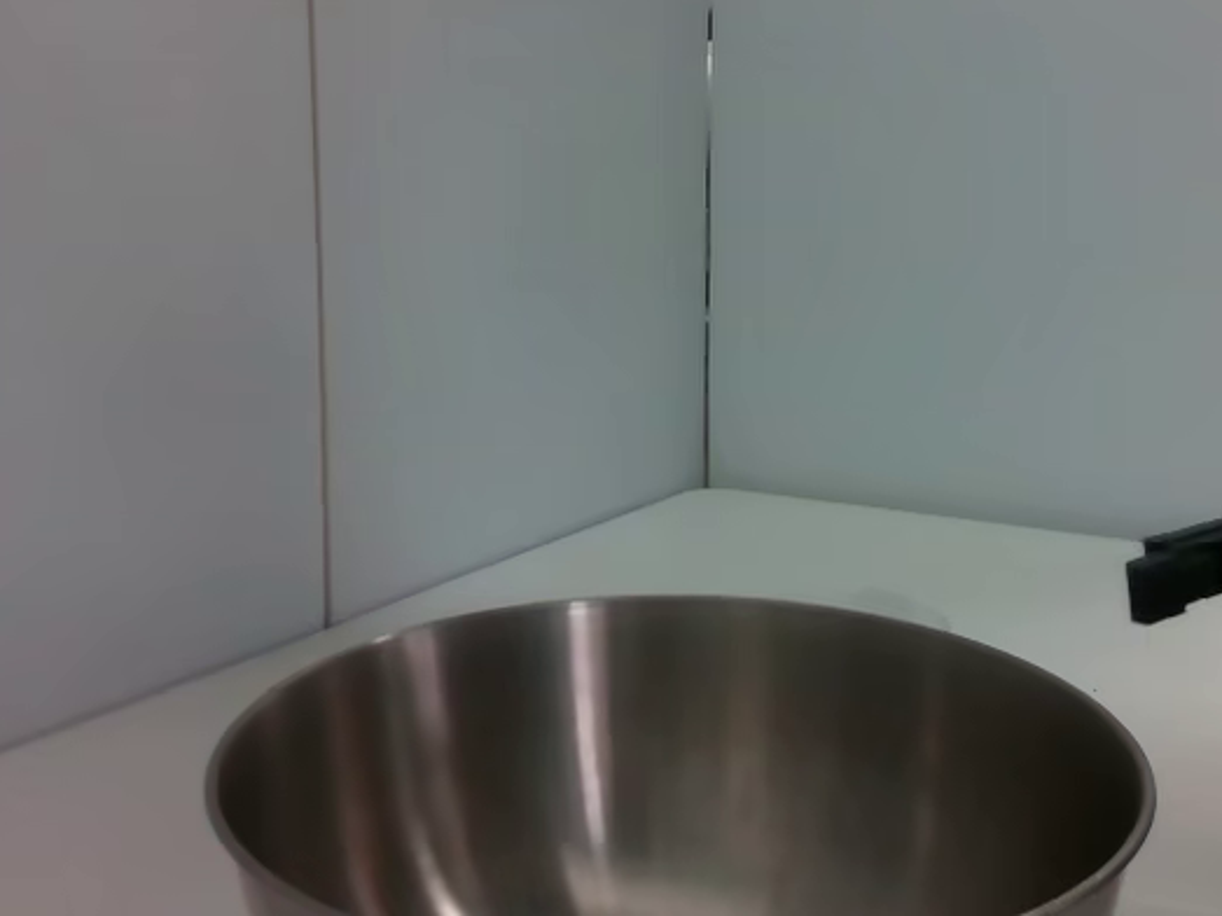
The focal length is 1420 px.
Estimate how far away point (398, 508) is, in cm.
74.9
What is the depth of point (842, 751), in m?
0.423
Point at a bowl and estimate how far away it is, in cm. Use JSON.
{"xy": [678, 755], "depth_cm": 43.6}
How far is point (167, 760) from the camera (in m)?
0.549
